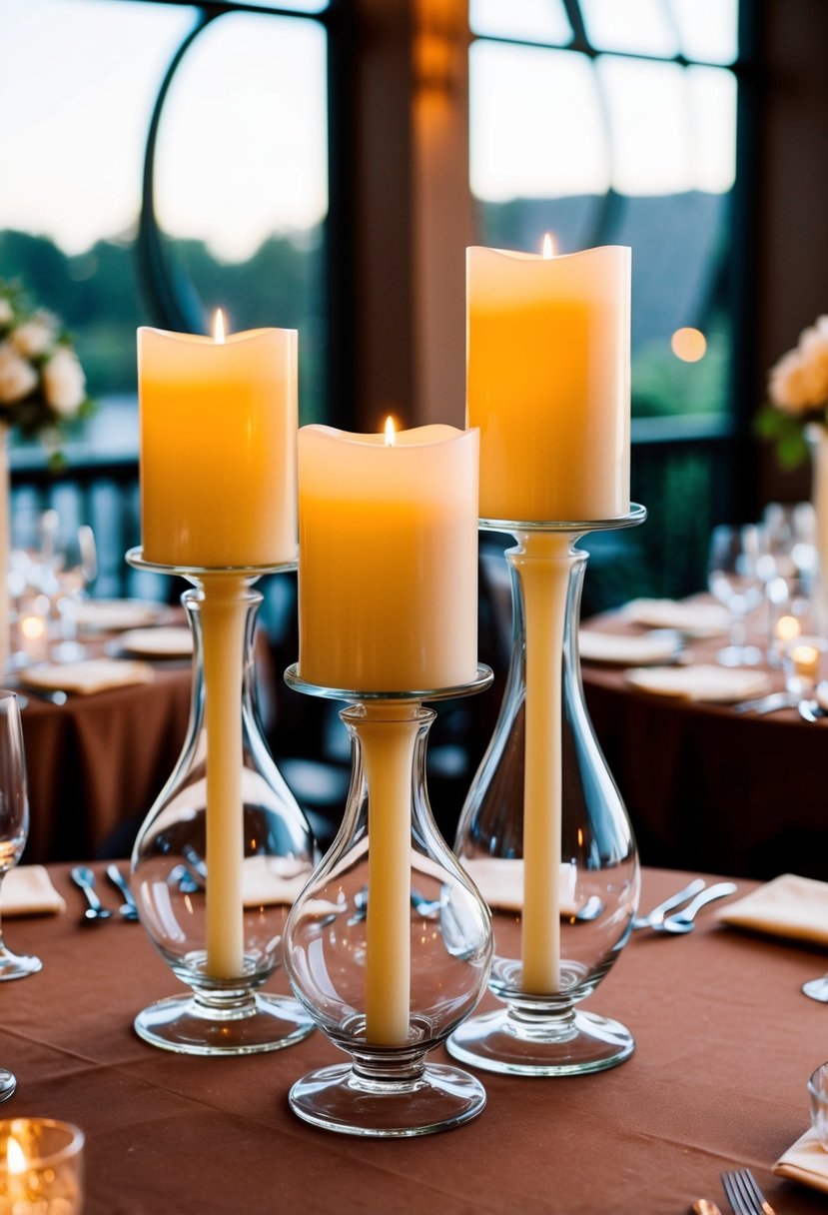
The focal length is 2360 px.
From where the picture was taken, the folded napkin near column 700, row 683 is about 2.64 metres away.
The distance between the lens and the point at column 146, row 992 is 1.60 metres.
The straight-line distance between the point at column 432, row 468 and the stemmed glass near column 736, row 587 is 1.59 metres.
The point at column 683, row 814 has a depth from the camera of 2.66 metres.
